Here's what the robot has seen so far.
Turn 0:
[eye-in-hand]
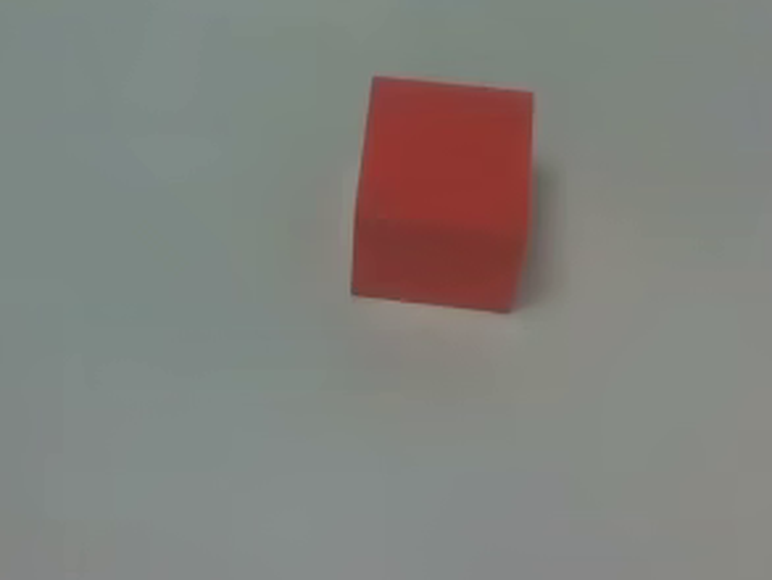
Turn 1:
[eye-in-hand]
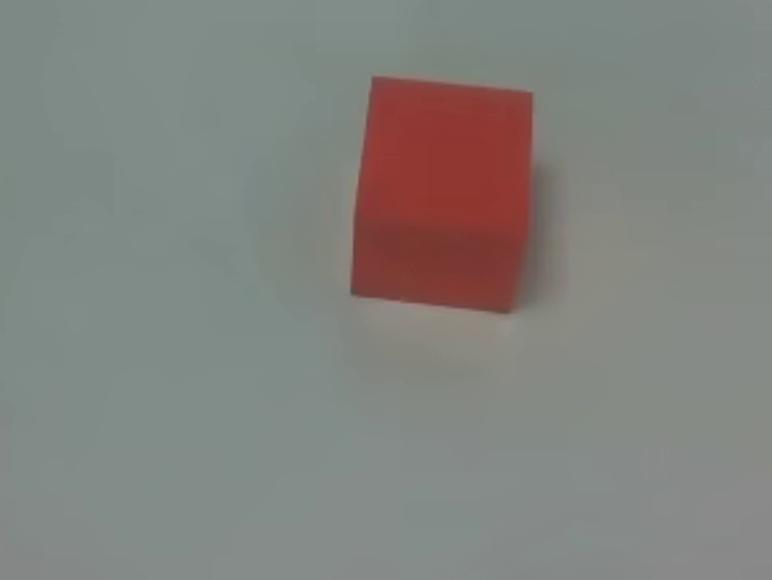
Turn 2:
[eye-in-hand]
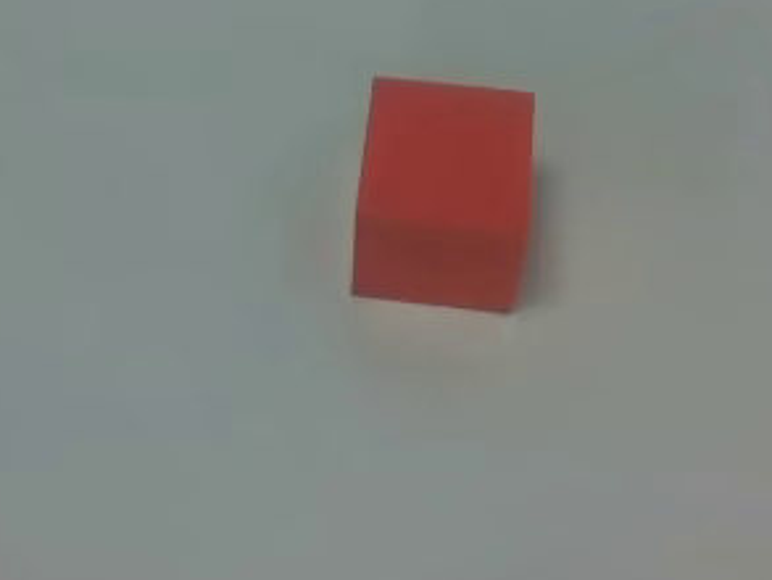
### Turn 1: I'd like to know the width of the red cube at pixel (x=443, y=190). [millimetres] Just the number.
41

